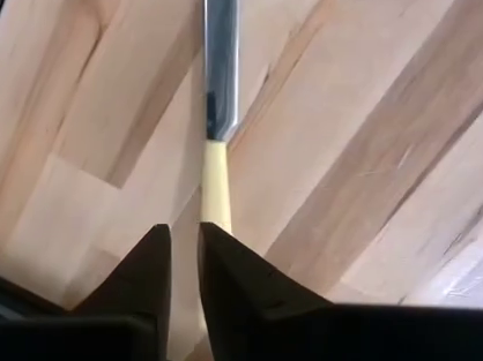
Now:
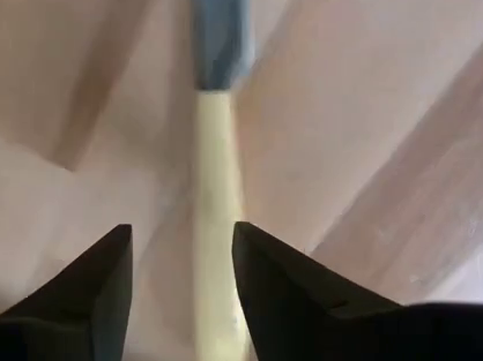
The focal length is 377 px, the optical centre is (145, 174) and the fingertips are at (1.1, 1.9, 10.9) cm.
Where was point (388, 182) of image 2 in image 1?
[319, 198]
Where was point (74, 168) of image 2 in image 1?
[121, 186]
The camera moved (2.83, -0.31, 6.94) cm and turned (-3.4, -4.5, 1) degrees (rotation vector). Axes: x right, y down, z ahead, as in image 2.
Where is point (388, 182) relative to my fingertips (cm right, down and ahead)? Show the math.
Same point in image 1: (319, 198)
Lens distortion: small
With the camera's turn undone = (319, 198) rotated by (3.4, 4.5, -1) degrees = (356, 173)
Shift in x = 356 - 388 = -32 px
Pixels from centre = 356 - 145 = 211 px
Depth = (focal length · move right - pixels from centre · move ahead) / shift = (377 · 2.83 - 211 · 6.94) / (-32) = (1066.91 - 1464.34) / (-32) = -397.43 / (-32) = 12.4 cm
Right of the camera = (x - centre x) · depth / focal length = (388 - 145) · 12.4 / 377 = 8.0 cm
Down from the camera = (y - centre y) · depth / focal length = (182 - 174) · 12.4 / 377 = 0.3 cm
Offset = (right, down, depth) - fingertips = (8.0, 0.3, 12.4) - (1.1, 1.9, 10.9) = (6.9, -1.6, 1.5) cm
If I closed now, would that point be between the fingertips? no
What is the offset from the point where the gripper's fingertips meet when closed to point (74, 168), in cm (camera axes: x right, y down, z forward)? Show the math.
Same point in image 1: (121, 186)
Lens distortion: small
With the camera's turn undone = (121, 186) rotated by (3.4, 4.5, -1) degrees = (151, 164)
Shift in x = 151 - 74 = 77 px
Pixels from centre = 151 - 145 = 6 px
Depth = (focal length · move right - pixels from centre · move ahead) / shift = (377 · 2.83 - 6 · 6.94) / 77 = (1066.91 - 41.64) / 77 = 1025.27 / 77 = 13.3 cm
Right of the camera = (x - centre x) · depth / focal length = (74 - 145) · 13.3 / 377 = -2.5 cm
Down from the camera = (y - centre y) · depth / focal length = (168 - 174) · 13.3 / 377 = -0.2 cm
Offset = (right, down, depth) - fingertips = (-2.5, -0.2, 13.3) - (1.1, 1.9, 10.9) = (-3.6, -2.1, 2.4) cm
If I closed now, would that point be between the fingertips? no
